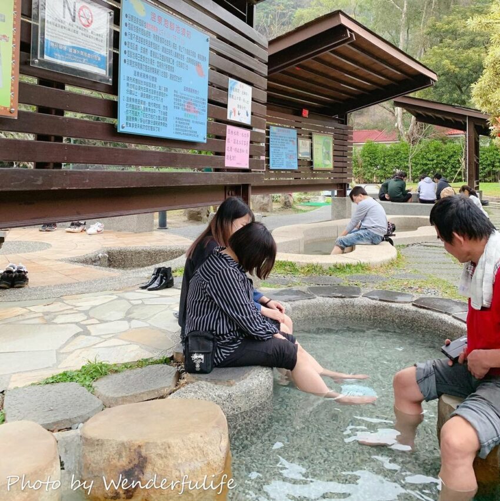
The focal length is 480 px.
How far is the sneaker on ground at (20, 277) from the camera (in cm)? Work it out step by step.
Edges: (22, 264), (19, 288)
True size ≈ 29.3 cm
Size in pixels = sqrt((22 - 19)^2 + (288 - 264)^2) = 24 px
Distance from the camera = focal length * true size / size in pixels = 480 * 29.3 / 24 = 586.0 cm
